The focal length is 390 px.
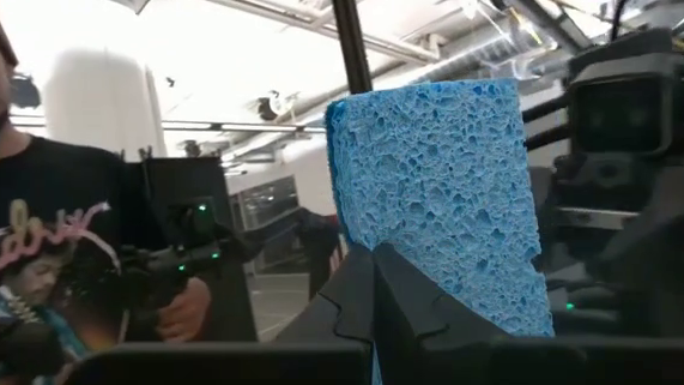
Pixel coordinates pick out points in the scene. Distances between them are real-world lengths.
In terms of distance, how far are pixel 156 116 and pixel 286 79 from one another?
216.9cm

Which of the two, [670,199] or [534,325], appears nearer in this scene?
[534,325]

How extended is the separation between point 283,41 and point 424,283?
4.139m

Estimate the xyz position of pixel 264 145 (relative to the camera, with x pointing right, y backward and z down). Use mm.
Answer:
(-1037, -5158, -621)

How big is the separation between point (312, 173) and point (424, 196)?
512.2cm

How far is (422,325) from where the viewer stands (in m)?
0.063

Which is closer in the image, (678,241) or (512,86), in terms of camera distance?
(512,86)

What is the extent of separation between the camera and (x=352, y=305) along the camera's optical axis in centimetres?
6.9

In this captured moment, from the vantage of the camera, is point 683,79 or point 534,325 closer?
point 534,325

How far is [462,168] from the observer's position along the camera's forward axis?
0.380ft

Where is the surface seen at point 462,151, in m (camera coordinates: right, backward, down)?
(0.036, -0.115, -0.012)

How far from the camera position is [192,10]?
3.146 m

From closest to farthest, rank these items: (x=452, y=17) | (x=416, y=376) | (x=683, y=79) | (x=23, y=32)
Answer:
(x=416, y=376)
(x=683, y=79)
(x=23, y=32)
(x=452, y=17)

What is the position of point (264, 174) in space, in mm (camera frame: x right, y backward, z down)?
(-1025, -5099, -236)

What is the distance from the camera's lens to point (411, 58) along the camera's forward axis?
4.596 m

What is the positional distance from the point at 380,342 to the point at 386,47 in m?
4.532

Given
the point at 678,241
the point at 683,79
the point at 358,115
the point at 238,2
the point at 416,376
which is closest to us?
the point at 416,376

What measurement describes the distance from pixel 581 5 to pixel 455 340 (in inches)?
183.28

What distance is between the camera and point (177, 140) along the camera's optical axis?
4.208 meters

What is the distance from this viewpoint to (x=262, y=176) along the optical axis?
5.084 metres

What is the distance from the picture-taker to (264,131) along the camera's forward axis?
505.7 cm

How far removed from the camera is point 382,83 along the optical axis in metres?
5.085

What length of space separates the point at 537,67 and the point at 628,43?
5335 mm
